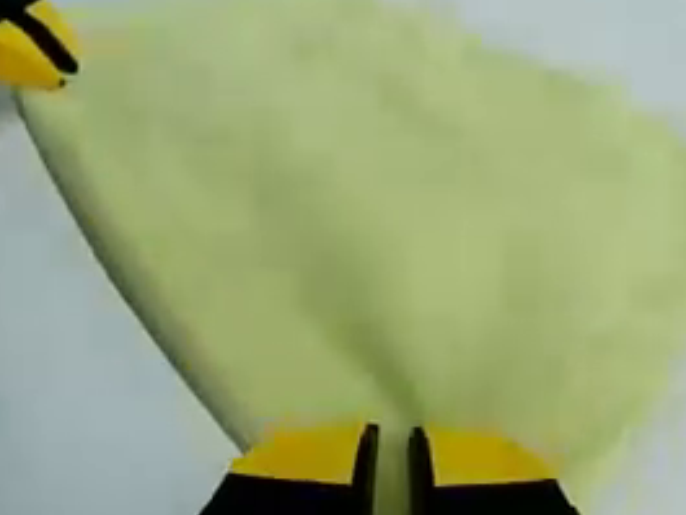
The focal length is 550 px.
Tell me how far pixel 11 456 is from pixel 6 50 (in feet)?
0.673

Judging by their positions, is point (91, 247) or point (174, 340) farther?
point (91, 247)

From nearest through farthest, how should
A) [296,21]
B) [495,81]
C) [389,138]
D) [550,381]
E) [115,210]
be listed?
[550,381] → [115,210] → [389,138] → [495,81] → [296,21]

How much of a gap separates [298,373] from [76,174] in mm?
132

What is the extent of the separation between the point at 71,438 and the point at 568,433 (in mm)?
131

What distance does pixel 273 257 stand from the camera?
0.575ft

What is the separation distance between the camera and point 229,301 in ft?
0.538

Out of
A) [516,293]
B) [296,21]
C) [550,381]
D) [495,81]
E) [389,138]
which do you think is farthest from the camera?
[296,21]

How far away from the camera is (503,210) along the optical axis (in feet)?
0.625

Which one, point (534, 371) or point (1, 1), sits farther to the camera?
point (1, 1)

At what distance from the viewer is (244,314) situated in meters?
0.161

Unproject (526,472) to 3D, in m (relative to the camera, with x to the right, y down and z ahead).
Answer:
(0.032, 0.039, 0.090)

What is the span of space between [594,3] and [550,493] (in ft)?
1.305

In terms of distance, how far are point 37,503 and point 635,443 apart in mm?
158

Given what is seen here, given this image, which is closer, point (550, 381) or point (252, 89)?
point (550, 381)

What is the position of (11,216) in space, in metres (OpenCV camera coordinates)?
(-0.134, -0.012, 0.194)

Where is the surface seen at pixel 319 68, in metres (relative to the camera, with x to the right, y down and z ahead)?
(-0.012, -0.093, 0.262)

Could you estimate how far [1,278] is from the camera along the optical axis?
6.75 inches

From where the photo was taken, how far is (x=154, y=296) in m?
0.166

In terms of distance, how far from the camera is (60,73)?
0.841ft

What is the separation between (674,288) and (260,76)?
20.6cm

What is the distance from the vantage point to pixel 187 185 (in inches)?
7.88

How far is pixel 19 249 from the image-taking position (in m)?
0.182
